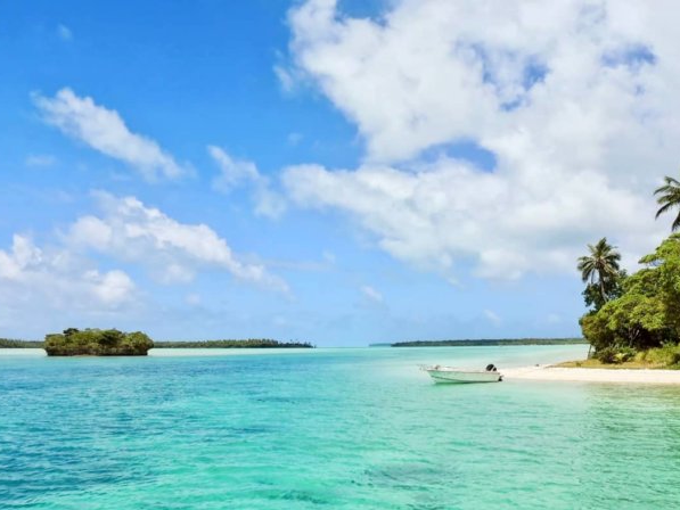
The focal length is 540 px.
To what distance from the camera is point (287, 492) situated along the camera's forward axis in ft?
43.3

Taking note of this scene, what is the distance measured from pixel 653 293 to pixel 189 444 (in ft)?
140

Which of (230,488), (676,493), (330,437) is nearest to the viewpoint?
(676,493)

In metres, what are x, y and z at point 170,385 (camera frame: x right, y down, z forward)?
(-14.66, 11.33, 48.21)

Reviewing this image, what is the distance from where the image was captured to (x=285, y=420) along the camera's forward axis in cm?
2564

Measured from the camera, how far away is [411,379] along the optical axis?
47627 millimetres

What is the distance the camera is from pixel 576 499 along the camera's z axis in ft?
37.8

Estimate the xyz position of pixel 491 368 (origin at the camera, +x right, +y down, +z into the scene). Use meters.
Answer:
(11.52, 8.61, 40.68)

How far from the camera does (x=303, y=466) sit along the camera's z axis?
625 inches

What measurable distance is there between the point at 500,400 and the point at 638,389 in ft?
30.4

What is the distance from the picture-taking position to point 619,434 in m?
18.4

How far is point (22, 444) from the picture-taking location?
20847 millimetres

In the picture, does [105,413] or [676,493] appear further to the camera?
[105,413]

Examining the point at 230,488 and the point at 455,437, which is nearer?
the point at 230,488

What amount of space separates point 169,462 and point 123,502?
161 inches

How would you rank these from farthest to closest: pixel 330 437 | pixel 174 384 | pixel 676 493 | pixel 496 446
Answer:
1. pixel 174 384
2. pixel 330 437
3. pixel 496 446
4. pixel 676 493

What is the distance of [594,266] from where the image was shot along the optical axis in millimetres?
67416

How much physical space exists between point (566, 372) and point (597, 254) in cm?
2784

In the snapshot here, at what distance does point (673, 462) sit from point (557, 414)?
9270 millimetres

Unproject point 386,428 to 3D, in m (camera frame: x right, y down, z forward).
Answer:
(1.89, 6.96, 21.73)

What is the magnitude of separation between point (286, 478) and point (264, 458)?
115 inches

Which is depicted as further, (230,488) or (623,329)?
(623,329)

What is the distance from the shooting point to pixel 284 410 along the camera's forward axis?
2954cm
